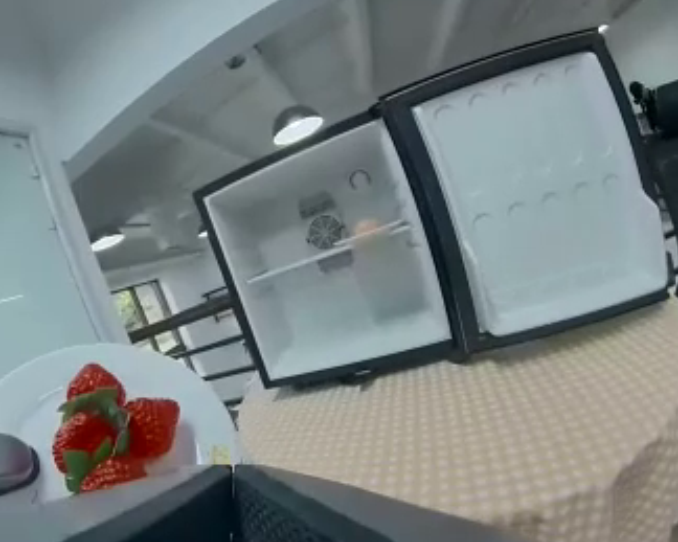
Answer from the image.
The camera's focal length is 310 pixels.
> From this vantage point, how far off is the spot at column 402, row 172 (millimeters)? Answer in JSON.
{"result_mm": 583}
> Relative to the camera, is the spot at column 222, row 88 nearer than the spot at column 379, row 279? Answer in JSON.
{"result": false}
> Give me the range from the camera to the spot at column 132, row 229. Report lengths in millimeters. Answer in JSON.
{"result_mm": 3978}
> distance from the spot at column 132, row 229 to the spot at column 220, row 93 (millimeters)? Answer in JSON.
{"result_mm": 2305}
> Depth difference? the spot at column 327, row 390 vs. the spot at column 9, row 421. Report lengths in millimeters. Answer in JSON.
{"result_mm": 567}
